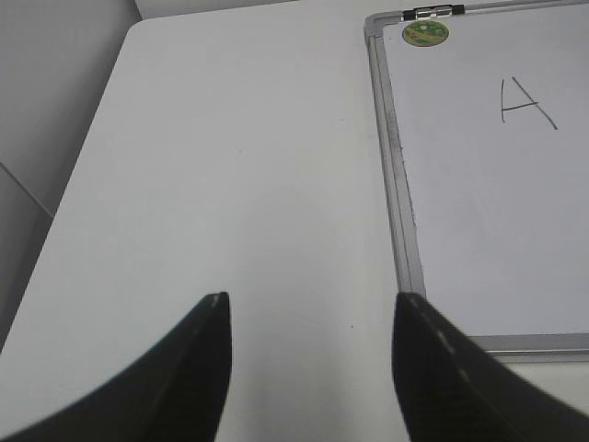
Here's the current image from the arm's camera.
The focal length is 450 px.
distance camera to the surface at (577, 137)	43.3 centimeters.
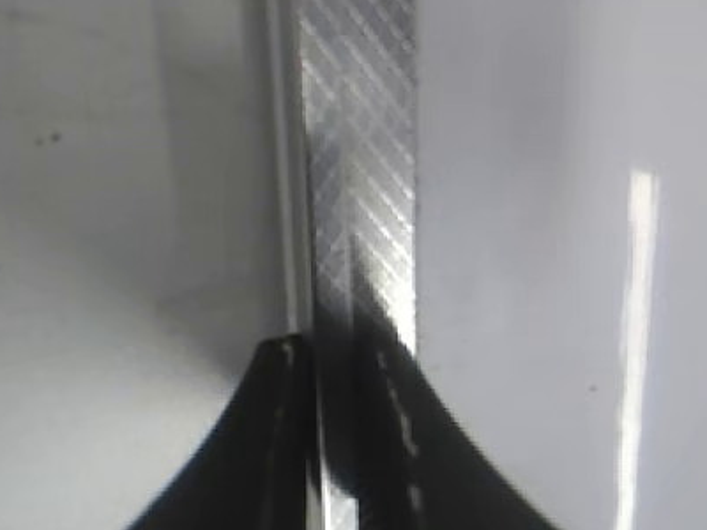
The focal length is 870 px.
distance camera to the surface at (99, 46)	11.0 centimeters.
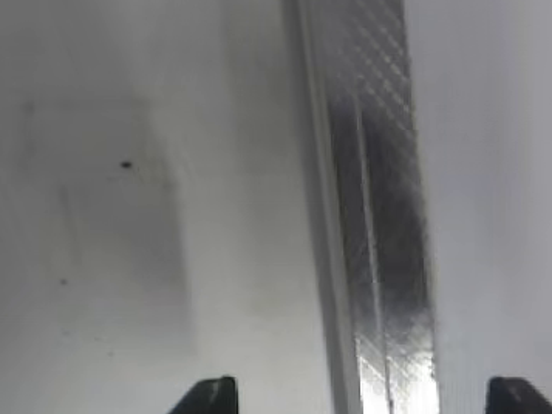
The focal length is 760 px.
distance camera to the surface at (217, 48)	14.7 centimeters.
